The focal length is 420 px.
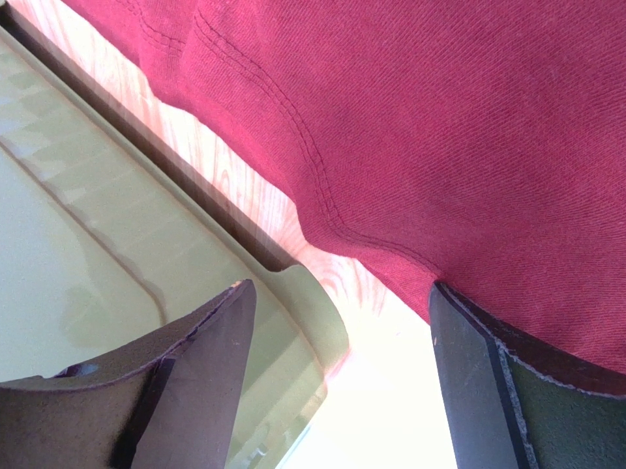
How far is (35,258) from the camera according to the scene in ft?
0.573

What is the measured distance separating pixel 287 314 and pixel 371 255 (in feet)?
0.212

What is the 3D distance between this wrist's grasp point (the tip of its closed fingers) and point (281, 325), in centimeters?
5.3

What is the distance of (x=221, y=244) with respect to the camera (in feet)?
0.659

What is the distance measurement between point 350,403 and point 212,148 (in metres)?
0.194

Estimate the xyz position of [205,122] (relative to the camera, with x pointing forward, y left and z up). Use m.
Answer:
(0.183, 0.045, 0.048)

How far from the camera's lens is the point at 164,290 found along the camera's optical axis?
18.0cm

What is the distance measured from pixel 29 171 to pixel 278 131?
0.125 meters

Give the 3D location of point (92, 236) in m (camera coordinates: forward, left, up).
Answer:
(0.186, 0.093, -0.001)

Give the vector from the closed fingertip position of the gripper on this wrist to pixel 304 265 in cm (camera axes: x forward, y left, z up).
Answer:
(6.2, 1.5, 0.5)

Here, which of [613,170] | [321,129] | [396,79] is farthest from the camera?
[321,129]

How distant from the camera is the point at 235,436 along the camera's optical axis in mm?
170

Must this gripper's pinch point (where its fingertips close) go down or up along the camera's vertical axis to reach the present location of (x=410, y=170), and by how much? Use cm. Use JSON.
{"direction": "up", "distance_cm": 3.8}

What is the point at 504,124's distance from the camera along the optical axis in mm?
92

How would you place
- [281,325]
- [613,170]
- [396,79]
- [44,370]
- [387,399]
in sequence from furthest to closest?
[387,399]
[281,325]
[44,370]
[396,79]
[613,170]

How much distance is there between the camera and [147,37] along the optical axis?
0.562 feet

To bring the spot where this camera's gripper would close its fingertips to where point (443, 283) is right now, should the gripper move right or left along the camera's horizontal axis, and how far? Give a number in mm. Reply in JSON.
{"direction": "right", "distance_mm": 31}

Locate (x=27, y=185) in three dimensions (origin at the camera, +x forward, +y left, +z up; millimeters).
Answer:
(192, 123, 21)

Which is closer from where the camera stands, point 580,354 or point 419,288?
point 580,354

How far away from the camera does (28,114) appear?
0.705 ft

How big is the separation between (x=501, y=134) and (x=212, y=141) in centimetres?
14.0

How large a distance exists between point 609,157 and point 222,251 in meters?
0.157

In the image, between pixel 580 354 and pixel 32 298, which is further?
pixel 32 298

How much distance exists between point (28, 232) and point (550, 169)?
19.1 centimetres

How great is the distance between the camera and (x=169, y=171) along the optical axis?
0.255 metres

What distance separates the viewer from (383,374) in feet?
0.740

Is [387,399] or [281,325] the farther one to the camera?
[387,399]
